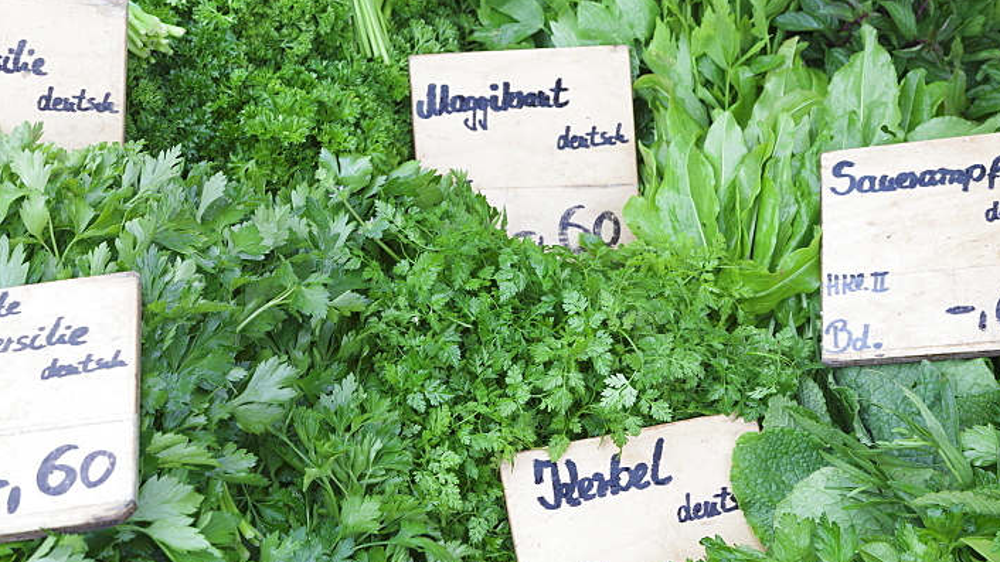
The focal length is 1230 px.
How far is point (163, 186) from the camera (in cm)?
62.1
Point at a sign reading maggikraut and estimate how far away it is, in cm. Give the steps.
Location: (534, 136)
Edges: (410, 71), (636, 190)
Size in the image = √((636 - 410)² + (190 - 71)²) = 255 px
True size ≈ 16.2 cm
Distance = focal length × true size / size in the image = 1230 × 16.2 / 255 = 78.1 cm
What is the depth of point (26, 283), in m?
0.560
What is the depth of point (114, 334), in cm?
53.7
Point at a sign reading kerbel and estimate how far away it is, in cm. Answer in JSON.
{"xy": [615, 535], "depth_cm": 65.2}
